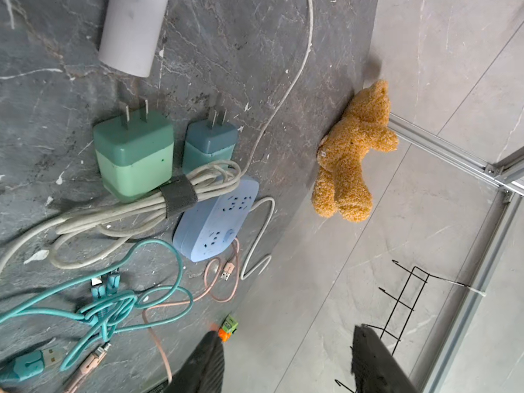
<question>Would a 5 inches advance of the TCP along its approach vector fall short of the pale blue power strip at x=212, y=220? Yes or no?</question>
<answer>yes</answer>
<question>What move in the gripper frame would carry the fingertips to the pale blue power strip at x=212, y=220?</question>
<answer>Move the gripper 3.1 inches to the left, 3.2 inches down and 7.5 inches forward.</answer>
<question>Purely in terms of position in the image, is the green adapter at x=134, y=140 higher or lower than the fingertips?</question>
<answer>In the image, the green adapter at x=134, y=140 appears higher than the fingertips.</answer>
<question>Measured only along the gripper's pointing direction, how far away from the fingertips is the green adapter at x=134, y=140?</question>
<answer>About 4.0 inches along the axis.</answer>
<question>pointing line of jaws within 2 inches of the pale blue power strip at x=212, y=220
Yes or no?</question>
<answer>no</answer>
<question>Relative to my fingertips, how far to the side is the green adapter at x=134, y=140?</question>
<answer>About 3.6 inches to the left, I think.</answer>
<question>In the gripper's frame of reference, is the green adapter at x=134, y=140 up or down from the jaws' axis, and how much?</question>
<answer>Move 1.2 inches up.</answer>
